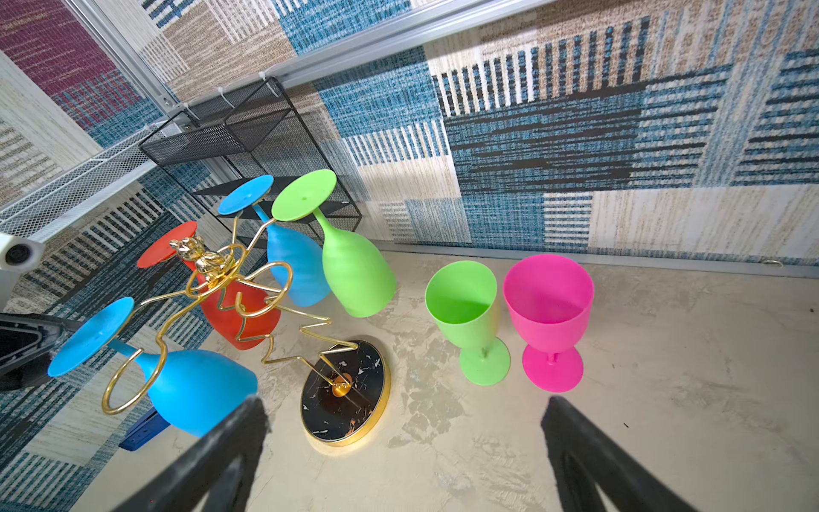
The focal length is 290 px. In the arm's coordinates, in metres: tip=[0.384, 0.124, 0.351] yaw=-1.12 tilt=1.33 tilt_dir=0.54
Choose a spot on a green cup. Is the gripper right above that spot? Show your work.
Green cup: pixel (462, 289)
Going straight down, the gripper lands: below the image
Offset right in the image ≈ 0.012 m
Offset up in the image ≈ 0.213 m
Image right, in the arm's axes = (cos(yaw), sin(yaw)) = (cos(-1.12), sin(-1.12)) = (0.436, -0.900)
Image up, in the arm's axes = (-sin(yaw), cos(yaw)) = (0.900, 0.436)
Move = offset right × image right + offset up × image up = 0.012 × (0.436, -0.900) + 0.213 × (0.900, 0.436) = (0.197, 0.082) m
New position = tip + move = (0.384, 0.124) + (0.197, 0.082) = (0.581, 0.206) m
Distance to move = √(0.197² + 0.082²) = 0.213 m
Lined up (within 0.02 m)? 0.213 ≥ 0.02, so no
